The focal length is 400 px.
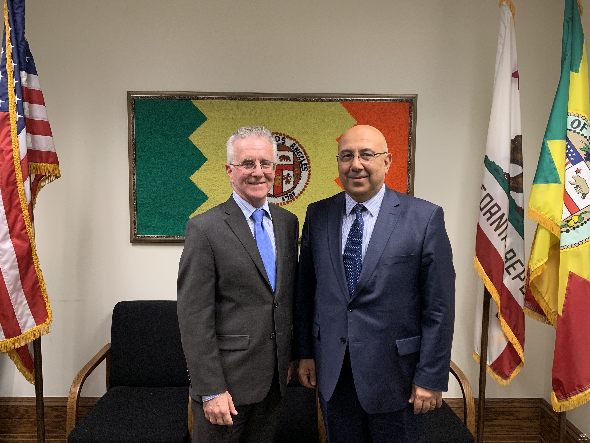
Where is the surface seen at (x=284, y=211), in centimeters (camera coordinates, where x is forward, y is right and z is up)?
(172, -5, 5)

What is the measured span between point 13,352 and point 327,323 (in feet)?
5.52

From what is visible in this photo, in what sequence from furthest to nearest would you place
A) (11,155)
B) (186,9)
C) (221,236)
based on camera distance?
(186,9), (11,155), (221,236)

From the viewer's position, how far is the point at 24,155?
1965mm

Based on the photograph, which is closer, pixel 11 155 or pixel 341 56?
pixel 11 155

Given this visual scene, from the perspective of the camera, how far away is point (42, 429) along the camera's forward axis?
2.18m

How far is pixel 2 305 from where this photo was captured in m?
1.91

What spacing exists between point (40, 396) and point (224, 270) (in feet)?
4.94

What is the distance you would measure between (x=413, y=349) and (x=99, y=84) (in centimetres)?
229

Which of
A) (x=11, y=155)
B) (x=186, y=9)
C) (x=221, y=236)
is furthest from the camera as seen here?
(x=186, y=9)

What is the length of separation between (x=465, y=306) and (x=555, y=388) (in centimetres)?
72

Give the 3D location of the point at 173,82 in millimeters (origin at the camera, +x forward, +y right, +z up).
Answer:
(2426, -740, 846)

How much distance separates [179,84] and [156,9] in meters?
0.46

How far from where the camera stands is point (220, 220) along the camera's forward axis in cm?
150

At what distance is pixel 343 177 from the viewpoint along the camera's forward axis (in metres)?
1.56

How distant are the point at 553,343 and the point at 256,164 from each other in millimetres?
2309

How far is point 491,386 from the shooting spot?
2605 millimetres

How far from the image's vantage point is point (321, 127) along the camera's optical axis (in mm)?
2441

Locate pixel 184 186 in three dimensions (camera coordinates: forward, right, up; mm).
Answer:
(2453, -681, 213)

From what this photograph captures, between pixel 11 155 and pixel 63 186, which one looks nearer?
pixel 11 155

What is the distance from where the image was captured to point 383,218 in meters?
1.51

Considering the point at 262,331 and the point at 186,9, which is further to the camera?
the point at 186,9

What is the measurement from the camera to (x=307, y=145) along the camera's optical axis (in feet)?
8.05
